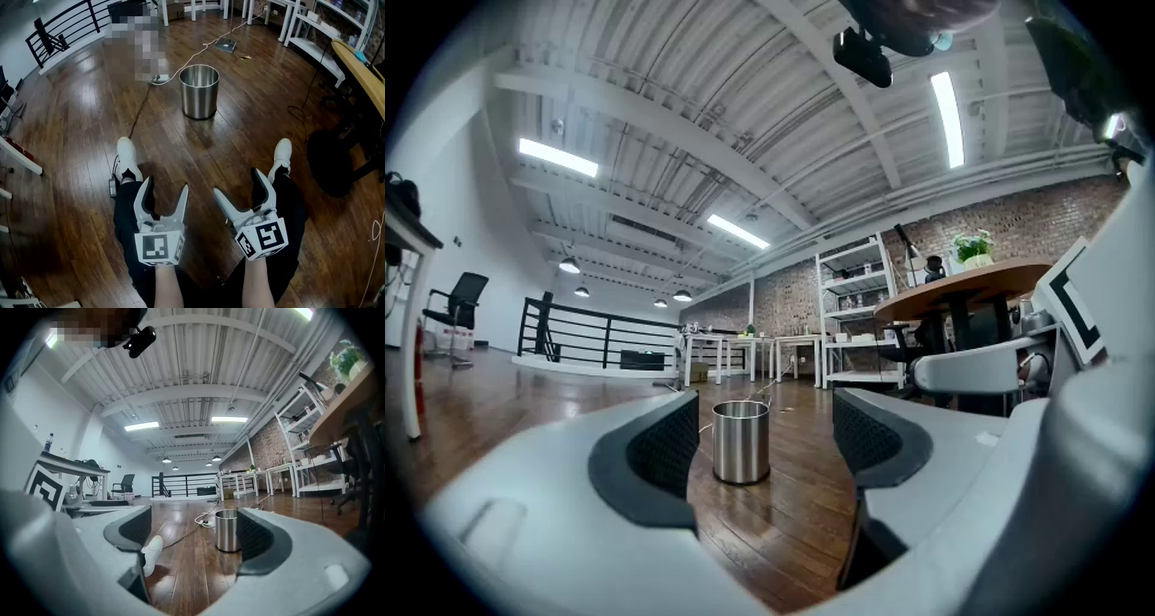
(1) Quick one: depth of the wastebasket at <740, 442> (m)? Number only.
Solution: 0.6
(2) Quick one: depth of pixel <829, 382> (m)? Number only.
Solution: 2.5
(3) Quick one: depth of pixel <701, 353> (m)? Number only.
Solution: 3.2
(4) Quick one: depth of pixel <894, 192> (m)? Number only.
Solution: 2.1
(5) Quick one: depth of pixel <693, 276> (m)? Number only.
Solution: 5.3
(6) Quick one: depth of pixel <690, 272> (m)? Number only.
Solution: 5.2
(7) Okay, pixel <786, 294> versus pixel <723, 168>: which one's closer to the camera?
Solution: pixel <723, 168>
(8) Find the real distance, not the image one, between the wastebasket at <740, 442> and pixel <829, 382>. (Unit: m) Number only.
Solution: 2.3
